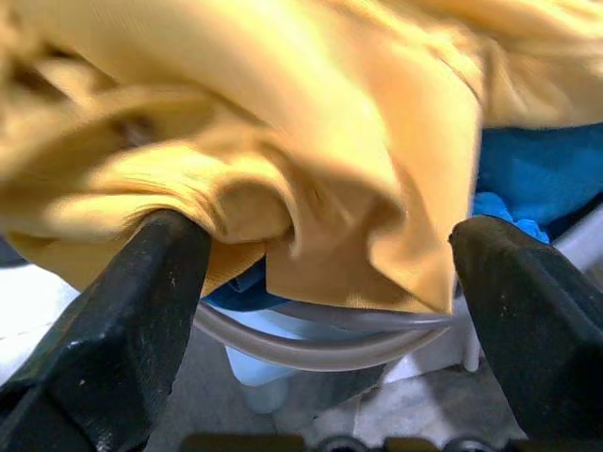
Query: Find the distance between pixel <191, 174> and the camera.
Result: About 3.5in
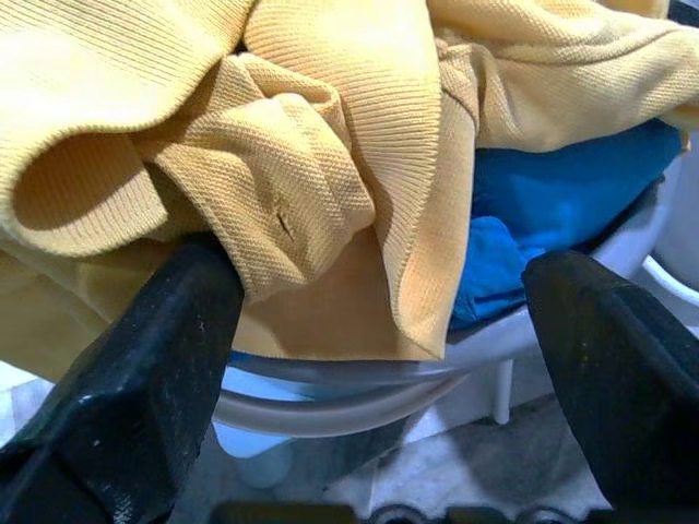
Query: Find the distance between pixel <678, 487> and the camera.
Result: About 2.4in
